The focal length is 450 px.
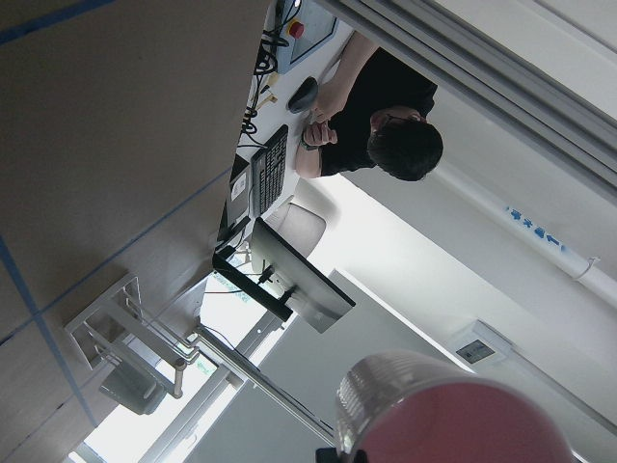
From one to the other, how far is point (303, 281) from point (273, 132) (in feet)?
1.333

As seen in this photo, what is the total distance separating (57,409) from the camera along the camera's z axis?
0.876 meters

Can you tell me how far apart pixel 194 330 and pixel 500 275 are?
1.654m

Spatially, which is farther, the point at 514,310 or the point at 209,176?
the point at 514,310

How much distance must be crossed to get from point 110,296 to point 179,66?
0.396m

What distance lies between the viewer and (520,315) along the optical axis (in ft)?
7.707

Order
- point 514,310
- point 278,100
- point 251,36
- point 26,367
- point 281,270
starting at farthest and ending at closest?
point 514,310 → point 281,270 → point 278,100 → point 26,367 → point 251,36

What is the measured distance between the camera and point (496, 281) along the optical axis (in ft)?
7.646

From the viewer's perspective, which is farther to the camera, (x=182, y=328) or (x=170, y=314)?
(x=182, y=328)

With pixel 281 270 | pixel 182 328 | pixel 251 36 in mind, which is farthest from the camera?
pixel 182 328

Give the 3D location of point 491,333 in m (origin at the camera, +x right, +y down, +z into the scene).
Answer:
(1.034, 0.563, 2.544)

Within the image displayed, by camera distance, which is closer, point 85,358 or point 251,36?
point 251,36

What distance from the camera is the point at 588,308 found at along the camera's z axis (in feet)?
7.780

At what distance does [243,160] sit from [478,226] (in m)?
1.799

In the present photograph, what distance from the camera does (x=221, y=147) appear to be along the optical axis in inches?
28.85

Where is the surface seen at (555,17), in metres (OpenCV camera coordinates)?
(1.126, -0.986, 2.033)

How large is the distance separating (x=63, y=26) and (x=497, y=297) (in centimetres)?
238.5

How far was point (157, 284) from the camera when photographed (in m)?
0.900

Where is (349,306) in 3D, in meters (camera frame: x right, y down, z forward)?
(0.096, 0.170, 1.056)

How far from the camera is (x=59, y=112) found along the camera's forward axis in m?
0.398

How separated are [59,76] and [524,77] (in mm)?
423

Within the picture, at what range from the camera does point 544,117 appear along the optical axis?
44.2 cm

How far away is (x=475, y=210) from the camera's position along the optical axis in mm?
2486
